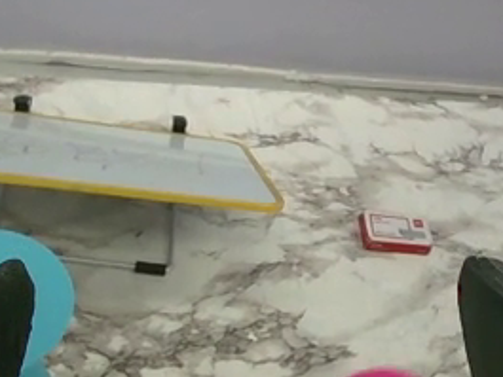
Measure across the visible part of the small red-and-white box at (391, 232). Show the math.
Actual span ~ 7.2 cm
Edge pixels: (360, 230), (430, 236)
Span in the image = sqrt((430 - 360)**2 + (236 - 230)**2) = 70 px
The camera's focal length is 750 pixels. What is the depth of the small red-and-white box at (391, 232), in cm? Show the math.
Distance from the camera = focal length * actual span / span in the image = 750 * 7.2 / 70 = 77.1 cm
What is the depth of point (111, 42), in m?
0.791
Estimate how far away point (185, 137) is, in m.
0.718
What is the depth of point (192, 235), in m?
0.677
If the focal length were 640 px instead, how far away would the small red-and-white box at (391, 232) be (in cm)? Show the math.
Distance from the camera = focal length * actual span / span in the image = 640 * 7.2 / 70 = 65.8 cm
